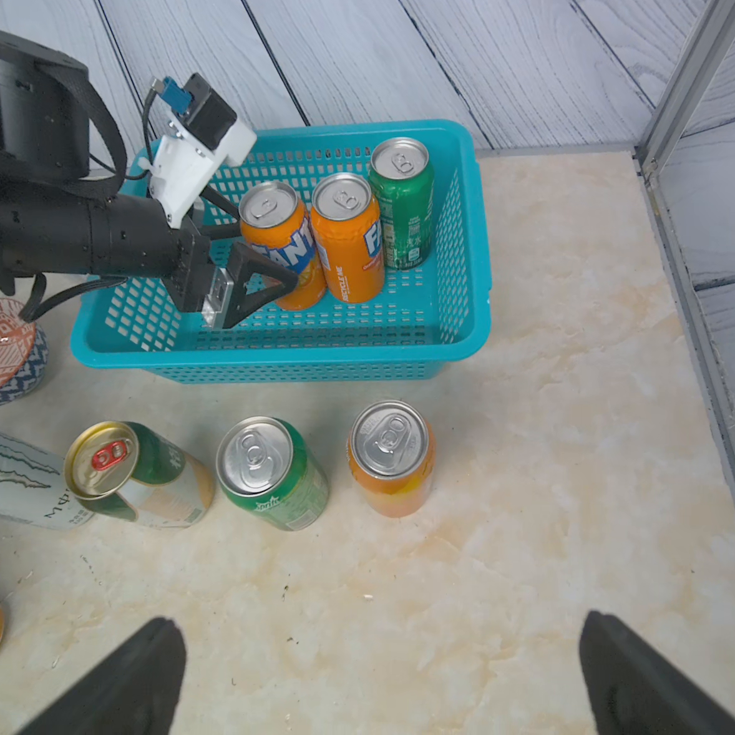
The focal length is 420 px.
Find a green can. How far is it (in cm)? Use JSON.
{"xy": [398, 171], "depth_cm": 38.0}
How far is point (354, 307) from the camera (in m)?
0.463
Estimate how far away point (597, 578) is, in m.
0.344
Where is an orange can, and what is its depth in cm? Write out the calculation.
Position in the image: (348, 231)
Edge pixels: (339, 173), (357, 303)
Span in pixels = √((357 - 339)² + (303 - 173)²) = 131 px
True span ≈ 12.2 cm
Depth = focal length · true span / span in pixels = 420 · 12.2 / 131 = 39.1 cm
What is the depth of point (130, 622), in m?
0.356
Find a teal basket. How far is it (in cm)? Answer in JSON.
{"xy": [422, 325], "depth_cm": 44.6}
